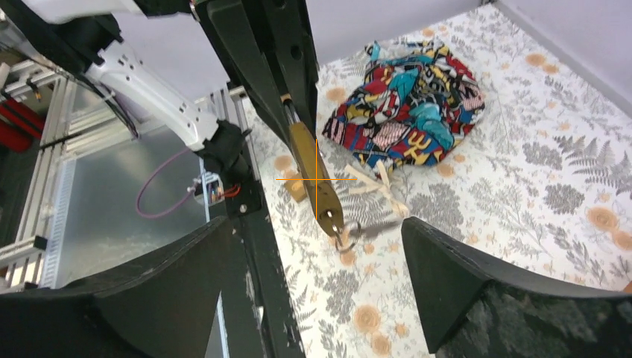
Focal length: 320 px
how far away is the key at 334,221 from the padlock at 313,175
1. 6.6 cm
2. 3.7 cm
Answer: 2.
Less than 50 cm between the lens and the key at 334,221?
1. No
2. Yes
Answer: 2.
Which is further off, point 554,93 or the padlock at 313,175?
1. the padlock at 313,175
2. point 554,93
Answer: 2.
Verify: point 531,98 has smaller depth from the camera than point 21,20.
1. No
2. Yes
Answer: 1.
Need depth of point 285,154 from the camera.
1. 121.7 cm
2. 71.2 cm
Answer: 2.
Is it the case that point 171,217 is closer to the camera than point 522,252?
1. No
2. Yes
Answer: 1.
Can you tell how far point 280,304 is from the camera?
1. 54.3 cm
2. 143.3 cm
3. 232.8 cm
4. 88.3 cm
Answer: 1.
